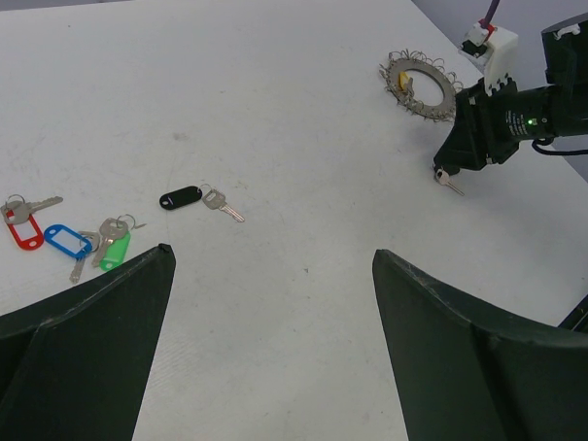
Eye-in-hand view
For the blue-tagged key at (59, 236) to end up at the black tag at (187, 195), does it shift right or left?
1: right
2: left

1

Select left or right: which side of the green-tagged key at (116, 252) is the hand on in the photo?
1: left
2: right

2

